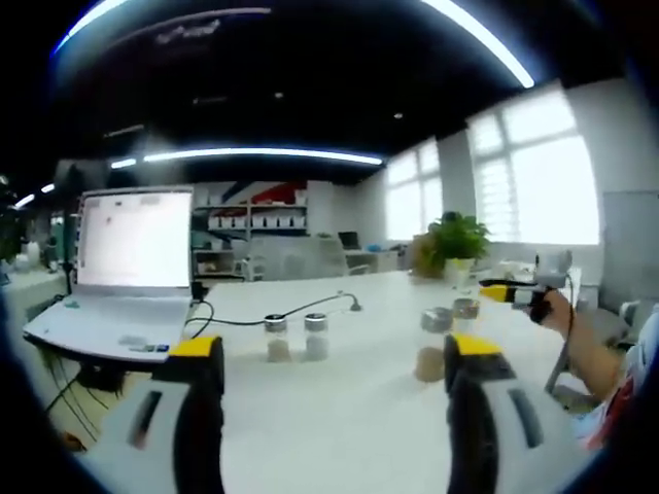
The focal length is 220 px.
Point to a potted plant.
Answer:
(454, 236)

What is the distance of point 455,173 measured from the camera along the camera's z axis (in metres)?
2.696

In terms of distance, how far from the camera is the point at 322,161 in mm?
5223

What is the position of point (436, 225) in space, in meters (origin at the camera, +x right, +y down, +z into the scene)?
(0.553, -0.099, 1.087)

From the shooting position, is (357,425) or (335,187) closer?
(357,425)

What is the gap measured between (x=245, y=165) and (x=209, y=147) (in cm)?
162.0

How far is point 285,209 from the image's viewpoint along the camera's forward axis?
5.171 m

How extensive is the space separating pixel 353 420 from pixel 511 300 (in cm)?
31.3

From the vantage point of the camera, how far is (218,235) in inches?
185.09

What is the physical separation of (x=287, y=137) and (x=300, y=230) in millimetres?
2334

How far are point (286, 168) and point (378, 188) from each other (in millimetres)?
2394

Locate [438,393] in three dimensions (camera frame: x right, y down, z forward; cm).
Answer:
(16.3, 23.7, 25.0)

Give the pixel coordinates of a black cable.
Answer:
[312, 304]

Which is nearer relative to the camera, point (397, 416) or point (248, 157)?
point (397, 416)

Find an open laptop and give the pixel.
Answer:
(128,257)

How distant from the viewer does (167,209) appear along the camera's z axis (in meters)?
0.371

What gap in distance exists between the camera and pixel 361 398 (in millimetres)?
267

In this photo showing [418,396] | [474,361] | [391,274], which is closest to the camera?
[474,361]

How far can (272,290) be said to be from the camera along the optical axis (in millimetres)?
971

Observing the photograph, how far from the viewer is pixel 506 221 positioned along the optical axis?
1.979 m
